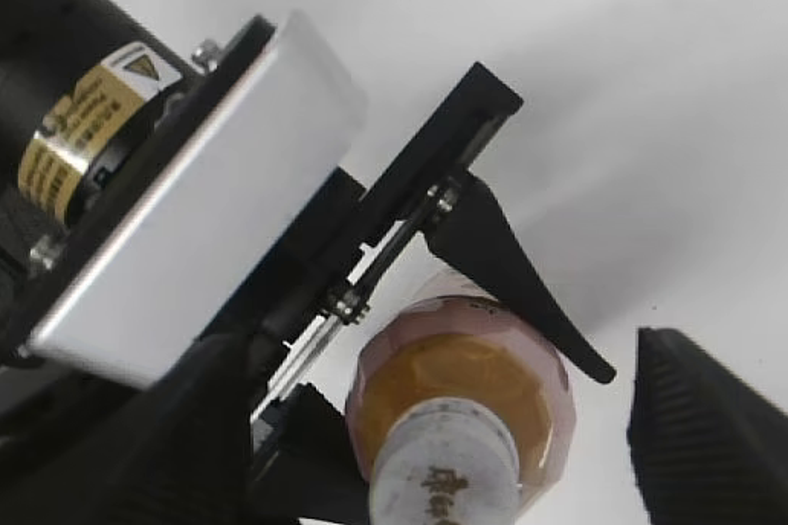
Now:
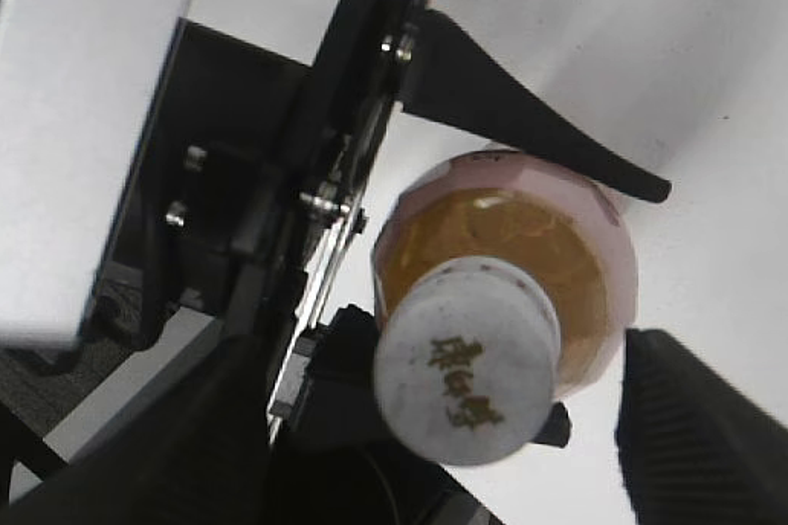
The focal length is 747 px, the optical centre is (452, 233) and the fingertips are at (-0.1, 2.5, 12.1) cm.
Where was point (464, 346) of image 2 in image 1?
[454, 478]
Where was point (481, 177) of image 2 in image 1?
[476, 326]
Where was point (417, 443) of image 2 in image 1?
out of view
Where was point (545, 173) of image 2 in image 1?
[525, 335]
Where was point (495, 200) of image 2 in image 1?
[486, 352]
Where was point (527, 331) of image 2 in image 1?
[503, 479]
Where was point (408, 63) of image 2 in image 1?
[447, 214]
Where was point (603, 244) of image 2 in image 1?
[558, 410]
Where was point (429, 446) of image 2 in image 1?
out of view
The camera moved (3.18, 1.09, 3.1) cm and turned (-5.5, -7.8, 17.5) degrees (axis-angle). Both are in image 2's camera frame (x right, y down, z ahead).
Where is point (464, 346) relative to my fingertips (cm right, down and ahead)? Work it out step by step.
Match in image 1: (454, 478)
Lens distortion: small
Without the rotation = (454, 478) rotated by (5.5, 7.8, -17.5) degrees = (616, 378)
Parallax in x = 616 − 464 = 152 px
Pixels from centre = 616 − 452 = 164 px
Depth = (focal length × move right − pixels from centre × move ahead) ÷ parallax = (747 × 3.18 − 164 × 3.1) ÷ 152 = (2375.46 − 508.4) ÷ 152 = 1867.06 ÷ 152 = 12.3 cm
Right of the camera = (x − centre x) × depth ÷ focal length = (464 − 452) × 12.3 ÷ 747 = 0.2 cm
Down from the camera = (y − centre y) × depth ÷ focal length = (346 − 233) × 12.3 ÷ 747 = 1.9 cm
From the fingertips = (right, down, depth) − fingertips = (0.2, 1.9, 12.3) − (-0.1, 2.5, 12.1) = (0.3, -0.6, 0.2) cm
Between the fingers? yes
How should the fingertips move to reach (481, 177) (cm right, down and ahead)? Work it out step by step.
Match in image 1: (476, 326)
Lens distortion: small
Without the rotation = (476, 326) rotated by (5.5, 7.8, -17.5) degrees = (593, 229)
Parallax in x = 593 − 481 = 112 px
Pixels from centre = 593 − 452 = 141 px
Depth = (focal length × move right − pixels from centre × move ahead) ÷ parallax = (747 × 3.18 − 141 × 3.1) ÷ 112 = (2375.46 − 437.1) ÷ 112 = 1938.36 ÷ 112 = 17.3 cm
Right of the camera = (x − centre x) × depth ÷ focal length = (481 − 452) × 17.3 ÷ 747 = 0.7 cm
Down from the camera = (y − centre y) × depth ÷ focal length = (177 − 233) × 17.3 ÷ 747 = -1.3 cm
From the fingertips = (right, down, depth) − fingertips = (0.7, -1.3, 17.3) − (-0.1, 2.5, 12.1) = (0.8, -3.8, 5.2) cm
Between the fingers? no
